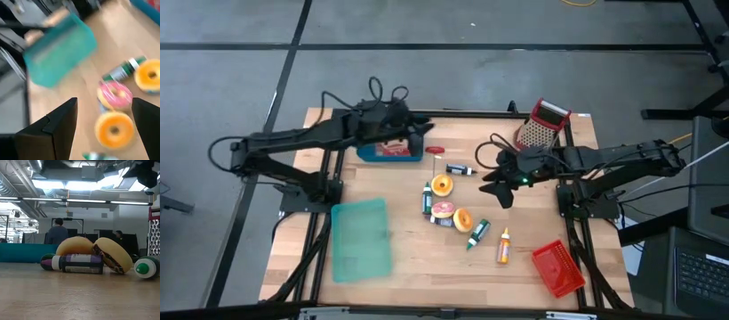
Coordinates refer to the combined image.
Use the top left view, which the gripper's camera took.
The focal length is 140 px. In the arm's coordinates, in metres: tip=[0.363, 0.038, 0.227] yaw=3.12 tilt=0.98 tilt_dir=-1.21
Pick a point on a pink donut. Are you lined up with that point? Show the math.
Pink donut: at (114, 94)
Where the gripper would land, going straight down: (154, 140)
Offset right in the picture ≈ -0.064 m
Offset up in the picture ≈ 0.099 m
Picture right, in the arm's axes = (cos(yaw), sin(yaw)) = (cos(3.12), sin(3.12)) = (-1.000, 0.022)
Picture up, in the arm's axes = (-sin(yaw), cos(yaw)) = (-0.022, -1.000)
Move = offset right × picture right + offset up × picture up = -0.064 × (-1.000, 0.022) + 0.099 × (-0.022, -1.000) = (0.062, -0.100) m
Goal = tip + move = (0.363, 0.038) + (0.062, -0.100) = (0.425, -0.062) m
Distance to move = √(0.062² + (-0.100)²) = 0.118 m
Lined up (within 0.02 m)? 0.118 ≥ 0.02, so no
